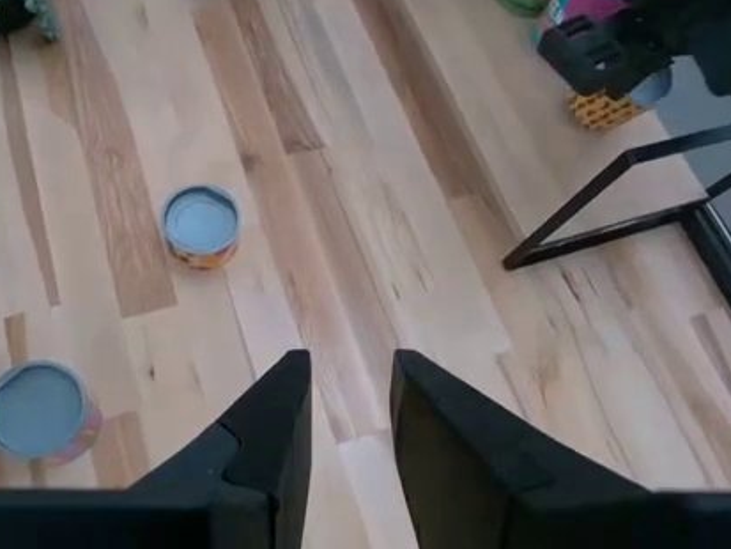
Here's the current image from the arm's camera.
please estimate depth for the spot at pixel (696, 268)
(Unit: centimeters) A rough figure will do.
59 cm.
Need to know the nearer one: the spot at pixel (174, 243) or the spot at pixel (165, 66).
The spot at pixel (174, 243).
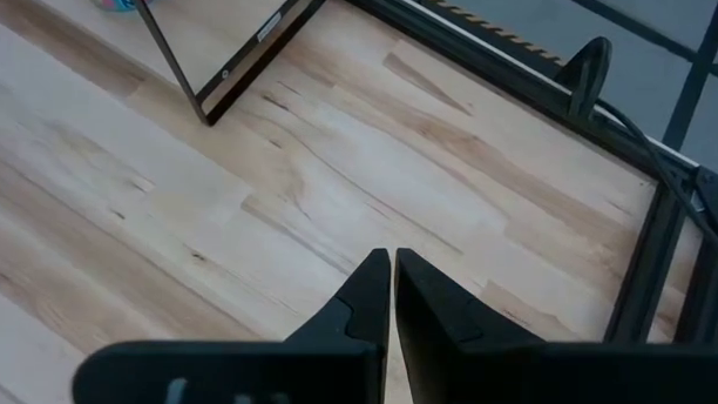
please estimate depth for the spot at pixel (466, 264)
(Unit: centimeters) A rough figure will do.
33 cm.
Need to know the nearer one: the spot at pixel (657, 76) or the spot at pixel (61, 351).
The spot at pixel (61, 351).
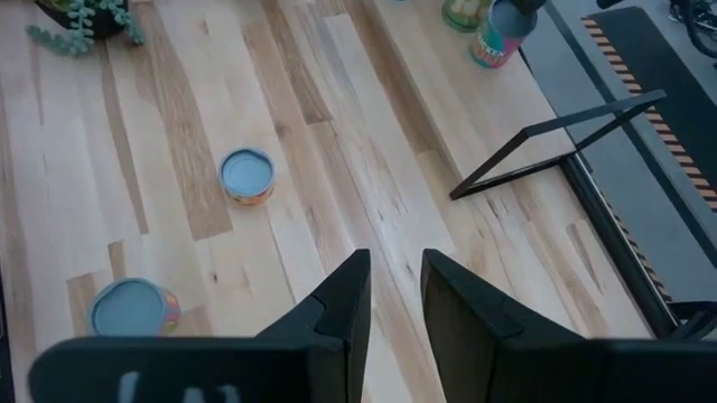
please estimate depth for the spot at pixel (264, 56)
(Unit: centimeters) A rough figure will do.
54 cm.
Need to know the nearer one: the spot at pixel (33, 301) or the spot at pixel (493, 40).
The spot at pixel (33, 301).
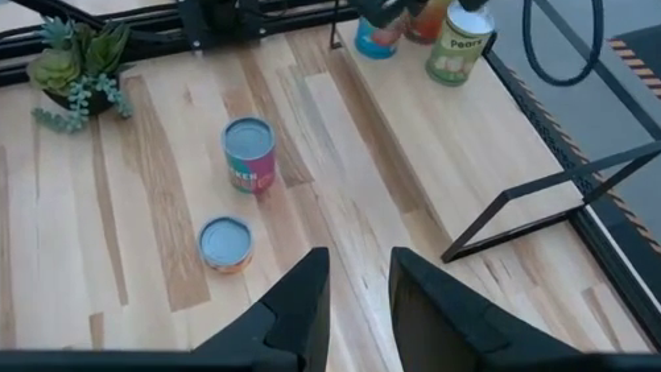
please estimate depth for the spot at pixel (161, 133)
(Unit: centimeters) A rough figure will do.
61 cm.
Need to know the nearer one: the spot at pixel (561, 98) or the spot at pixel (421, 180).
The spot at pixel (421, 180).
